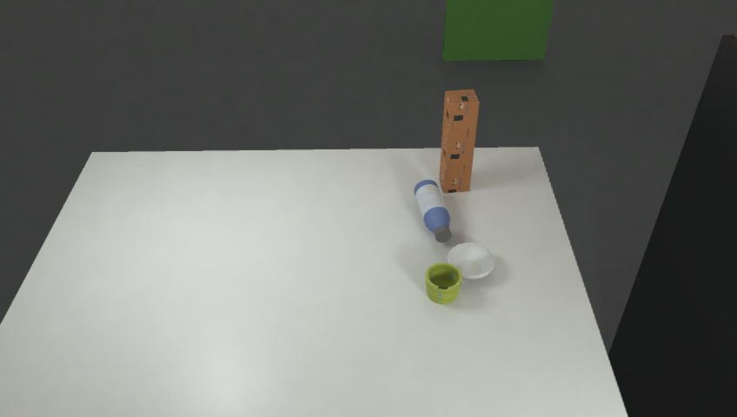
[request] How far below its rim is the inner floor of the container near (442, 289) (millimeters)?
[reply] about 35 mm
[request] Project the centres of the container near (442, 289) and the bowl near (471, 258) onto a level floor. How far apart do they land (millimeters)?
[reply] about 77 mm
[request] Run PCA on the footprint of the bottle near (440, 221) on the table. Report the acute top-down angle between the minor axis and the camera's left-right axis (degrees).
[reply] about 9°
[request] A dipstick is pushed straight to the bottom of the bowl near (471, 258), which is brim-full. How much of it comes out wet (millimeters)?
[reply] about 22 mm
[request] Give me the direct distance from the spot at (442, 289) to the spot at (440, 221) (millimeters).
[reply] about 166 mm
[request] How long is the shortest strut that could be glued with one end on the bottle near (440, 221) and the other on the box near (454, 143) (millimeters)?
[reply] about 17 mm
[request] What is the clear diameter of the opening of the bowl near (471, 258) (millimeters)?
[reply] about 79 mm
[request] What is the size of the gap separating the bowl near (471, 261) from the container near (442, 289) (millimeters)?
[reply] about 7 mm
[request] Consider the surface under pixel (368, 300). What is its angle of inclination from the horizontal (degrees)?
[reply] about 0°
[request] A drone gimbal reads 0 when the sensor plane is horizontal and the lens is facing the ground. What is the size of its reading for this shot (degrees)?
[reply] about 49°
